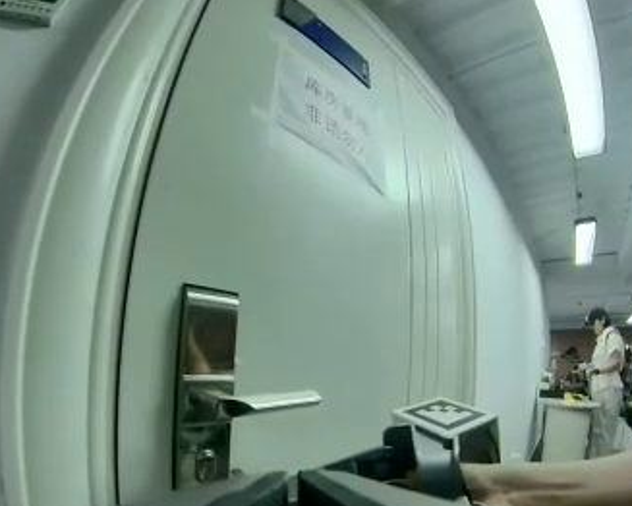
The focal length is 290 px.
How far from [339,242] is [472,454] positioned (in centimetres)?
40.1

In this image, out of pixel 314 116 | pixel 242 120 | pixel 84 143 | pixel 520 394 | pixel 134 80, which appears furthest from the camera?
pixel 520 394

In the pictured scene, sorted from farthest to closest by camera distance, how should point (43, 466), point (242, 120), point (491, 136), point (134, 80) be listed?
1. point (491, 136)
2. point (242, 120)
3. point (134, 80)
4. point (43, 466)

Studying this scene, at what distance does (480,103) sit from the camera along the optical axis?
1.668 metres

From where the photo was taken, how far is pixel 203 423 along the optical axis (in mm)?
271

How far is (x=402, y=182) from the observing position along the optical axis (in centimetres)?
78.4

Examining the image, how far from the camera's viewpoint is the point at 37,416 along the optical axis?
16.3cm

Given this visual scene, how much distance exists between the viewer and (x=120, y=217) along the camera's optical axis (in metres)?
0.288

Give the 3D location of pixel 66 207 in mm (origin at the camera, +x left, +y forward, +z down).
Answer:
(244, 240, -60)

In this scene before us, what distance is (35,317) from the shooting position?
0.627 feet

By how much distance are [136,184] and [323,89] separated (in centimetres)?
47.6

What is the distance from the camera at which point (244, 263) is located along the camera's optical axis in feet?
1.265

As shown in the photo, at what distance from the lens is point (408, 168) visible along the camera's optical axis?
32.81 inches

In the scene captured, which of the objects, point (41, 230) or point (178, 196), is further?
point (178, 196)

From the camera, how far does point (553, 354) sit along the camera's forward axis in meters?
2.908

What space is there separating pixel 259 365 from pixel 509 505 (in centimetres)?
31.1

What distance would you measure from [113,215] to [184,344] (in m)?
0.164

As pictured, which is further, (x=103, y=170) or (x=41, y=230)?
(x=103, y=170)

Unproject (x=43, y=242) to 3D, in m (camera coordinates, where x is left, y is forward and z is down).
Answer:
(0.253, 0.214, -0.026)

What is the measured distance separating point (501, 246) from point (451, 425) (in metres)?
1.611

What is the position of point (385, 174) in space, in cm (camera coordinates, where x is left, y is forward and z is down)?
(-16.8, 72.3, -19.2)

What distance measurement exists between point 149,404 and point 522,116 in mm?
2294

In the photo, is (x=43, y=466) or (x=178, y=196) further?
(x=178, y=196)
